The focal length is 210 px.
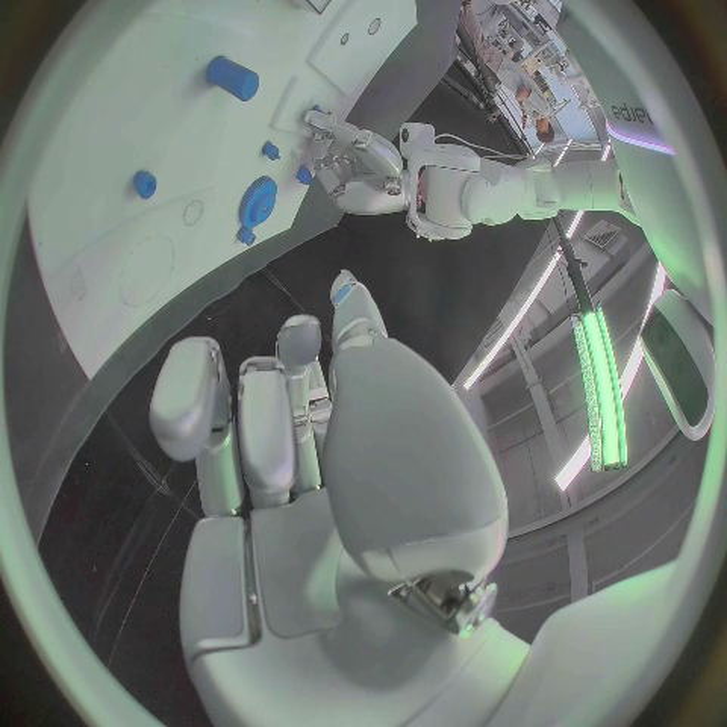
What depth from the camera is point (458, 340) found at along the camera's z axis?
1.234m

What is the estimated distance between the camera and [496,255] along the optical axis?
3.445ft

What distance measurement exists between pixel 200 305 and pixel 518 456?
324.9 cm

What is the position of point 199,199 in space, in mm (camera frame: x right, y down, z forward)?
(-148, -123, 133)

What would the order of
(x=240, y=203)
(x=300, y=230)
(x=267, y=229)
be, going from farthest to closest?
(x=300, y=230) → (x=267, y=229) → (x=240, y=203)

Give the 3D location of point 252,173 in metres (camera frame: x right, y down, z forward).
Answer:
(-0.120, -0.174, 0.177)

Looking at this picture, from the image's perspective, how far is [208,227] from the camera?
0.170 m

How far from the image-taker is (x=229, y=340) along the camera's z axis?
0.666 m

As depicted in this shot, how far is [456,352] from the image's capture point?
1.267 m

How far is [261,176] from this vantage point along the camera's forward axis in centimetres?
19.5

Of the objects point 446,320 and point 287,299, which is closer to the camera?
point 287,299

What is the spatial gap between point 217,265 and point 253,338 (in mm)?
560

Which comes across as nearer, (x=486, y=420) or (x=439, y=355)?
(x=439, y=355)

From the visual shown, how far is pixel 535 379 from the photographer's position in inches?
74.57

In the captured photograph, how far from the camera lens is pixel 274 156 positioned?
0.170 metres

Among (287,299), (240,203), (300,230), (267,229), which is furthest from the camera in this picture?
(287,299)

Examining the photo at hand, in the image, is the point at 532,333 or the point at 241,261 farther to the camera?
the point at 532,333

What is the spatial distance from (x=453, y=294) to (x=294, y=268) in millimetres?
903

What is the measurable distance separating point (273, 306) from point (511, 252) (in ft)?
4.768

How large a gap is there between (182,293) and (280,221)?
21.3 cm

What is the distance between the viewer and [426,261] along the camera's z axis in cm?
102.7

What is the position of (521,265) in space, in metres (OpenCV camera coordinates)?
(1.141, -0.541, 1.086)

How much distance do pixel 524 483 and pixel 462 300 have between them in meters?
2.257
